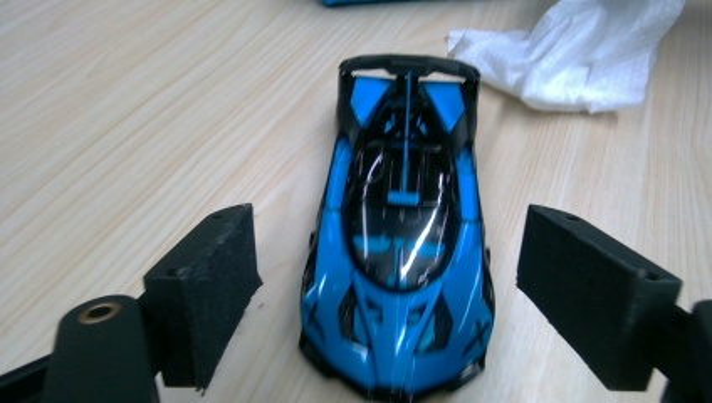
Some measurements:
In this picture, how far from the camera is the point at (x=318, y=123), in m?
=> about 0.201 metres
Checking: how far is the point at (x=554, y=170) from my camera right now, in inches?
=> about 7.1 inches
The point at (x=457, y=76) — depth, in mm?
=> about 174 millimetres
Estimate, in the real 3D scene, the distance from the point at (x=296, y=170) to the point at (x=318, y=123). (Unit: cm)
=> about 3.4 centimetres
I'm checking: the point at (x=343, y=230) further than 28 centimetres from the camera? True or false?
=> false
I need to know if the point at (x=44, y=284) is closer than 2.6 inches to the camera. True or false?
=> false
